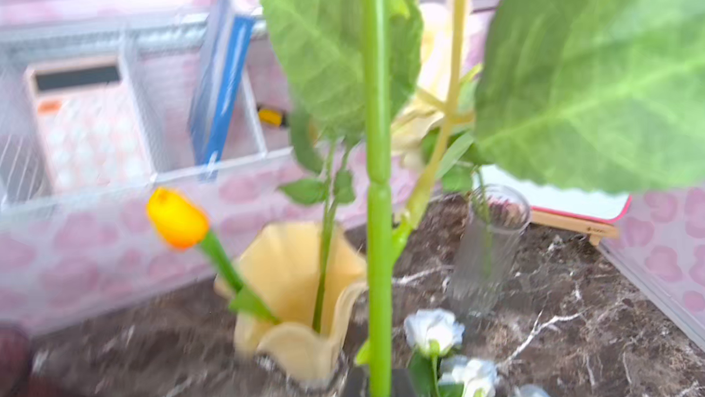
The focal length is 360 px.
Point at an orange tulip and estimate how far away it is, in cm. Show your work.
Pixel: (176, 217)
Opposite edges: (162, 237), (188, 202)
Size in the image = √((188 − 162)² + (237 − 202)²) = 44 px
Actual size ≈ 2.9 cm
Distance from the camera = focal length × actual size / size in the image = 360 × 2.9 / 44 = 23.7 cm
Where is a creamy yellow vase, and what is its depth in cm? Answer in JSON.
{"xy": [277, 264], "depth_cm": 41.0}
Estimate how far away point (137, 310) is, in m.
0.570
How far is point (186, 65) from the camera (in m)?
0.449
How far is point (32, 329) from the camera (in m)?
0.557
